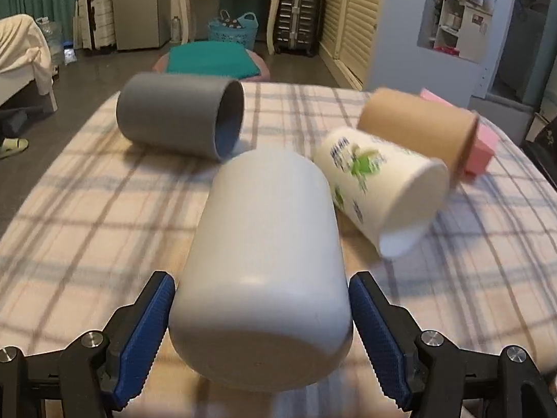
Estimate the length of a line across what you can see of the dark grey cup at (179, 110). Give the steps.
Real size ≈ 6.4 cm
Endpoints: (172, 150), (187, 74)
Apparent size = sqrt((187 - 172)^2 + (150 - 74)^2) = 77 px
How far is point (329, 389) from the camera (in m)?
0.132
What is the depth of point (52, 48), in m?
2.071
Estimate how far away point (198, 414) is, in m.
0.120
